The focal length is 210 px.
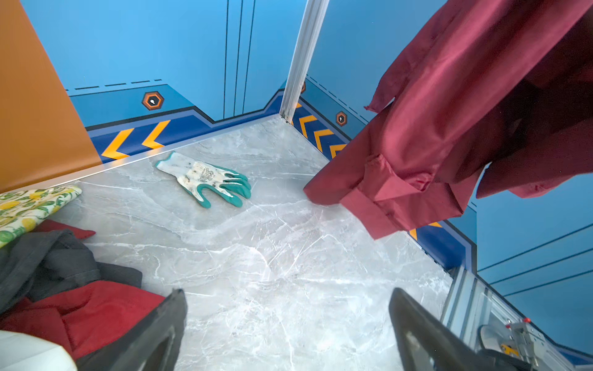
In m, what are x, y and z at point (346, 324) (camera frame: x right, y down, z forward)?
(0.112, 0.262, 0.407)

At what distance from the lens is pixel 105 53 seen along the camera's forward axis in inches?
14.70

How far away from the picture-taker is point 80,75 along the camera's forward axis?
370 millimetres

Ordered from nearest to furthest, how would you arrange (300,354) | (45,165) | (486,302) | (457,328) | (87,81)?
(300,354) → (87,81) → (45,165) → (457,328) → (486,302)

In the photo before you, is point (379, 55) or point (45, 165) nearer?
point (45, 165)

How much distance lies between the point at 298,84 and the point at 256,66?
18.0cm

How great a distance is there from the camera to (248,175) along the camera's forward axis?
56.7 centimetres

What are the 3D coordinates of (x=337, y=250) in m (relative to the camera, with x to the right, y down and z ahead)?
(0.115, 0.155, 0.501)

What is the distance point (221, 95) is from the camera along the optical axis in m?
0.60

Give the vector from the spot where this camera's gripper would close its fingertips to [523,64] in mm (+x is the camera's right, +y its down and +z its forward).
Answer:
(204, -145, 85)

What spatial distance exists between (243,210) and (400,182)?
34.2 cm

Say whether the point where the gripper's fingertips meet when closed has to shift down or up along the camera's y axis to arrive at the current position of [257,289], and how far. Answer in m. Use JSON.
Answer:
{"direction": "down", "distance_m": 0.144}

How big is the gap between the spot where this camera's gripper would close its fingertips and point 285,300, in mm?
349

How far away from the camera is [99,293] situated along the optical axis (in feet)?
0.97

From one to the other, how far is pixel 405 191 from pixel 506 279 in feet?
1.61

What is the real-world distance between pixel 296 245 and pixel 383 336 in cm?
23.9

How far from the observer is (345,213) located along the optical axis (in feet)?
1.90

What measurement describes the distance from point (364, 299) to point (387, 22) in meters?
0.61

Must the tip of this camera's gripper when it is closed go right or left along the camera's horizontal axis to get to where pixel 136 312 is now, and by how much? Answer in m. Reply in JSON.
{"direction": "left", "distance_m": 0.222}

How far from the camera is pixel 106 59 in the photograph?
14.93 inches

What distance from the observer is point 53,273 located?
0.29 meters

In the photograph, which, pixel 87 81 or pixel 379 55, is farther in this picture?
pixel 379 55

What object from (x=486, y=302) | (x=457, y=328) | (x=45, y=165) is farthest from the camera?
(x=486, y=302)

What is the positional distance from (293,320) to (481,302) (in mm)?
496

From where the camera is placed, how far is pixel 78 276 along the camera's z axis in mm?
293

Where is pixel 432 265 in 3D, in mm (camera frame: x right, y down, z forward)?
(385, 210, 557)

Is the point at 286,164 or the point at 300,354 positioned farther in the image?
the point at 286,164
